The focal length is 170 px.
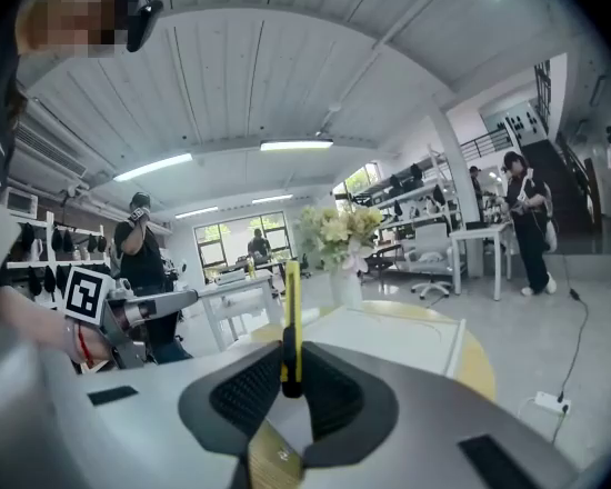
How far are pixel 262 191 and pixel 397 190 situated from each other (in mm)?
3244

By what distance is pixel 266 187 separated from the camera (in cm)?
439.8

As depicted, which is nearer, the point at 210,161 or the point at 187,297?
the point at 187,297

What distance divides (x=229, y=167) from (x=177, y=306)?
364.7cm

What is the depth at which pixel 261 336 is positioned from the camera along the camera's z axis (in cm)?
47.1

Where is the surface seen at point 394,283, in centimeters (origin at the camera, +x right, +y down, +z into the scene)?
(156.0, 66.2, 266.7)

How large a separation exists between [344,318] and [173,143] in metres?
3.14

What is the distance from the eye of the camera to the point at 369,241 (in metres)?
0.37

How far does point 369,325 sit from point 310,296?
125.01 inches

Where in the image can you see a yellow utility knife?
[291,317]

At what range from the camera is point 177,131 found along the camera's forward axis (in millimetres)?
1759

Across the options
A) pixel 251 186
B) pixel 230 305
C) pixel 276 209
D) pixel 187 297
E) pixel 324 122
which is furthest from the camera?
pixel 276 209

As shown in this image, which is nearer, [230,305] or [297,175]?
[230,305]

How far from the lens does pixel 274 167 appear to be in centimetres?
371.8

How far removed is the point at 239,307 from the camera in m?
1.33

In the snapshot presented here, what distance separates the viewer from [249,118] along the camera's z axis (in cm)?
206.8

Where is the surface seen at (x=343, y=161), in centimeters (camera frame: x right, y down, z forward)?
(102.9, -221.8, 422.7)

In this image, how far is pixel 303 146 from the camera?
2550mm
